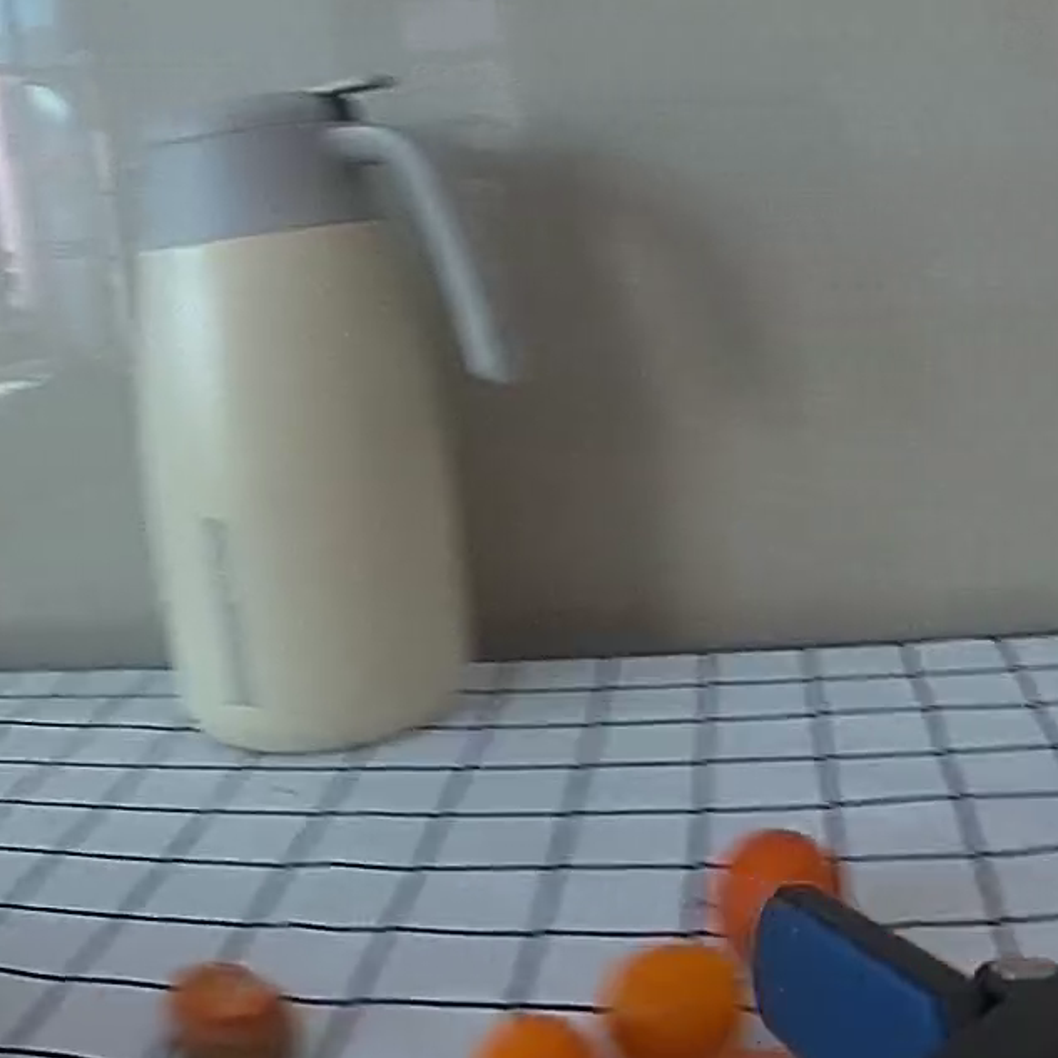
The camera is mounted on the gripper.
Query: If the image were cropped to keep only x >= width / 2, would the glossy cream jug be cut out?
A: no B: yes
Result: B
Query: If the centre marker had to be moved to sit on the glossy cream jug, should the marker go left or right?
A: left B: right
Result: A
